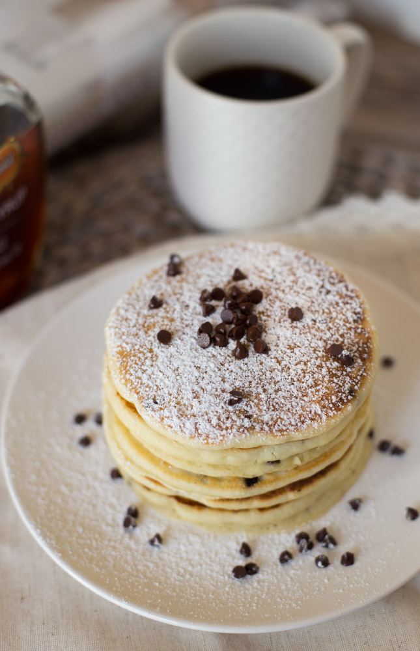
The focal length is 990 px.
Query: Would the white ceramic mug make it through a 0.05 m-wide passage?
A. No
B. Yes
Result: A
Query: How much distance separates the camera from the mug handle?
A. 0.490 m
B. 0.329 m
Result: A
